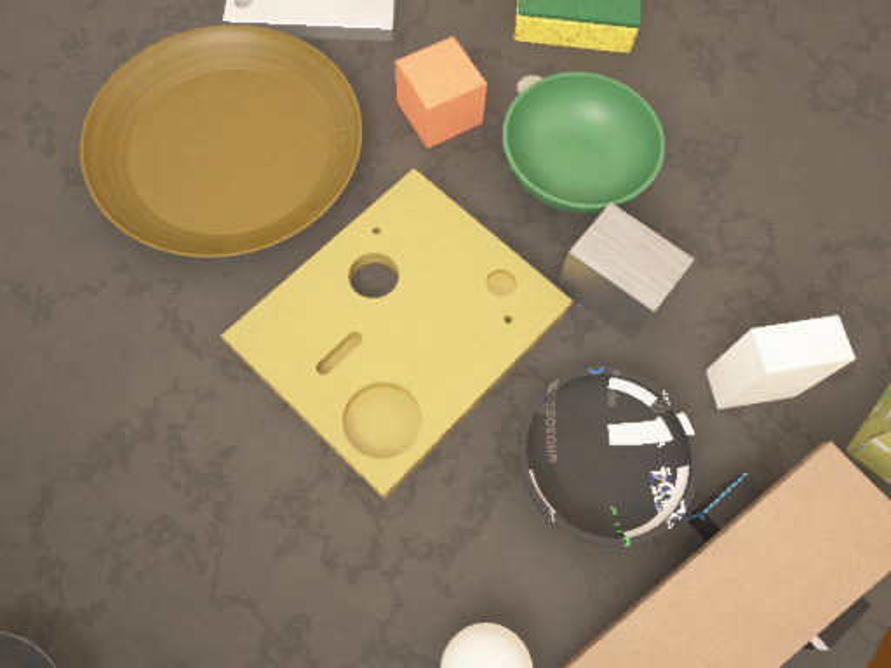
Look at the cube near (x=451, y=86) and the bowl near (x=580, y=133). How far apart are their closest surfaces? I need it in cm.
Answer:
2.0 centimetres
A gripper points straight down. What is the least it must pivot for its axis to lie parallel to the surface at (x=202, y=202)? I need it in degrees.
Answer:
90°
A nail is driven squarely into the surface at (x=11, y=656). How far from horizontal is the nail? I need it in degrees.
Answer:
40°
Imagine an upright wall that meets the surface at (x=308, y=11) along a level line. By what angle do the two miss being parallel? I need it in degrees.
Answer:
90°
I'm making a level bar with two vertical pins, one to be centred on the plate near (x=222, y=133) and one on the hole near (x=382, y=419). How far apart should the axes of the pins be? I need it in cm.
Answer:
24.4 centimetres
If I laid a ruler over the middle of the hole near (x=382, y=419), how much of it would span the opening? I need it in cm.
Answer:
5.0 centimetres
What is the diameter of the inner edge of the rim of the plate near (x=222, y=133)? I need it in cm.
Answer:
19.8 centimetres
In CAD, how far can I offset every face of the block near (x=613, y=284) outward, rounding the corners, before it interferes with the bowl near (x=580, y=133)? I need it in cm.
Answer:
0.7 centimetres
